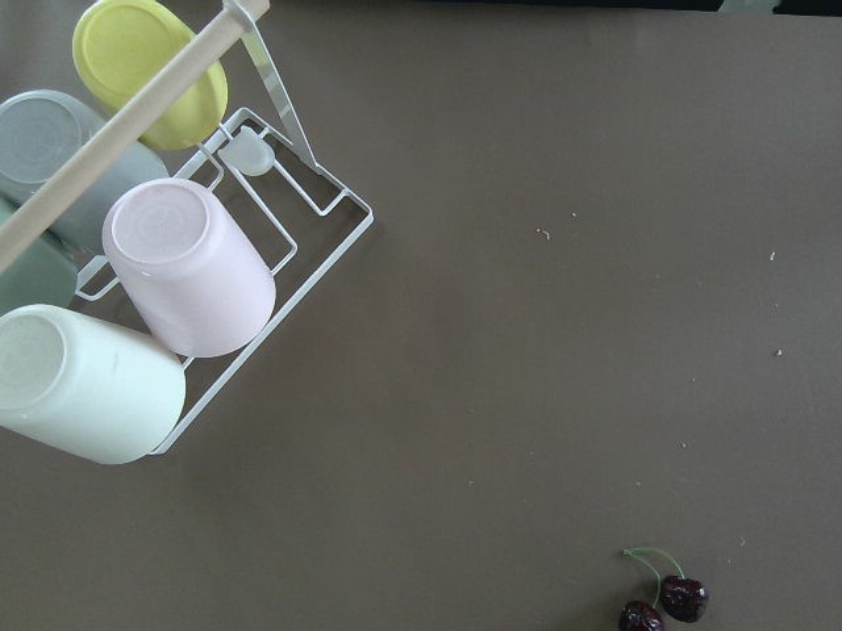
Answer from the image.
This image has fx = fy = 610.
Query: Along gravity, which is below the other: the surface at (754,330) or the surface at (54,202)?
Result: the surface at (754,330)
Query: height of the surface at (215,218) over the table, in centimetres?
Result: 15.6 centimeters
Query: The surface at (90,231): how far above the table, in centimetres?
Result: 11.1 centimeters
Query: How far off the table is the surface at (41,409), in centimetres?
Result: 16.0 centimeters
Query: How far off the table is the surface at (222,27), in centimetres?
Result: 17.2 centimeters
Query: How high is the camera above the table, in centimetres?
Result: 42.8 centimeters
